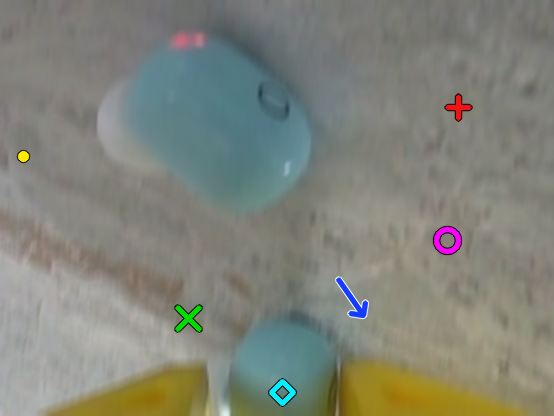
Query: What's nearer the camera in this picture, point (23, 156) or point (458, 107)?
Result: point (458, 107)
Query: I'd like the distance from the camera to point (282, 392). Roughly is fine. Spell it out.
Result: nine centimetres
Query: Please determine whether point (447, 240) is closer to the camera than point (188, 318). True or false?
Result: true
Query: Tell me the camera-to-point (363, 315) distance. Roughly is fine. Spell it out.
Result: nine centimetres
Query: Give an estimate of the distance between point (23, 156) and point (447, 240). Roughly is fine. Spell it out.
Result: seven centimetres
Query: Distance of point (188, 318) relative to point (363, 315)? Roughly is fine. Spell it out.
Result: three centimetres
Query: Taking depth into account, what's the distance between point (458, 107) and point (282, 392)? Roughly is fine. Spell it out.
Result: four centimetres
